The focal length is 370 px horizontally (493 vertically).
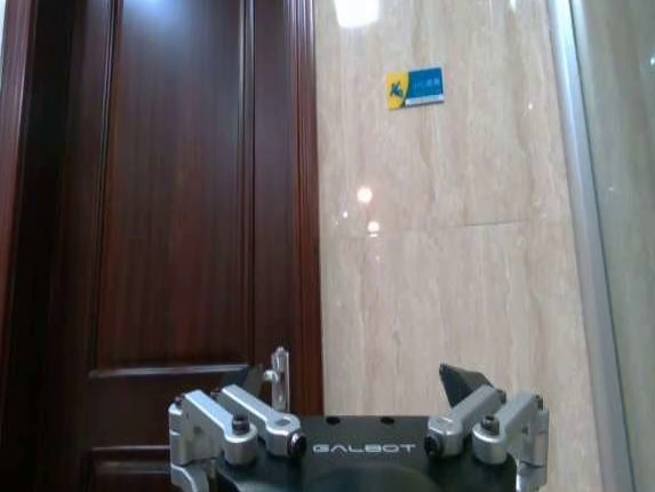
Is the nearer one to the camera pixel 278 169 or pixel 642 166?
pixel 642 166

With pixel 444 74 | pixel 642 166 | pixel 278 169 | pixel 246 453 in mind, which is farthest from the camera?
pixel 278 169

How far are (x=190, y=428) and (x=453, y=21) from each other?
852 millimetres

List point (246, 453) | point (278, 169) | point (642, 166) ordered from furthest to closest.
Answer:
point (278, 169)
point (642, 166)
point (246, 453)

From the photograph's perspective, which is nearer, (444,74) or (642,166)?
(642,166)

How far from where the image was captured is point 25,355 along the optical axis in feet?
2.95

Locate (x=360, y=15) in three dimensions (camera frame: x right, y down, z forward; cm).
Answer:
(7.5, -39.3, 85.1)

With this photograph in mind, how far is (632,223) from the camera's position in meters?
0.64

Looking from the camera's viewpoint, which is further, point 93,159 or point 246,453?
point 93,159

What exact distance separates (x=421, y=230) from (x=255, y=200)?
1.347 ft

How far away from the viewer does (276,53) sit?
0.97 meters

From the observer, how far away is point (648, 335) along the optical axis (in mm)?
602

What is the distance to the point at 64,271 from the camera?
0.99 m

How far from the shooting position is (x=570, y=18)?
2.463ft

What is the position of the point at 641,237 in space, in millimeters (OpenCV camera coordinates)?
(532, -11, 624)

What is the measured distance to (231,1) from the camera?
1.02 meters

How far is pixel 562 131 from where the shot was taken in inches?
29.33

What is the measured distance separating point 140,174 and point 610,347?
1.08 m

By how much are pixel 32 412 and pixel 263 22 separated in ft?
3.04

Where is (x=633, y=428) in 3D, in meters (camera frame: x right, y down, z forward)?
(0.499, 0.223, 0.597)

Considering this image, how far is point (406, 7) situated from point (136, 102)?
28.79 inches

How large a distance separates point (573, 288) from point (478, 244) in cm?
18.2

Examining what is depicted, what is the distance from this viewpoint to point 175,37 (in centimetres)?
103.7
